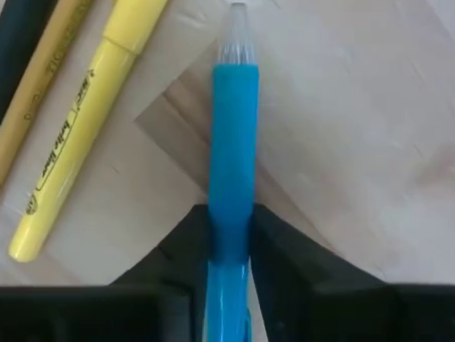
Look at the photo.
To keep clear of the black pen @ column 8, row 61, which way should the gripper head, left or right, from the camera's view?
Right
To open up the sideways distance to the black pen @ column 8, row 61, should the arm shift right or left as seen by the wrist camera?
Right
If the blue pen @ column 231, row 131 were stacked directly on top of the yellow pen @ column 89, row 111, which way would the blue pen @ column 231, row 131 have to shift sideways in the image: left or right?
Left
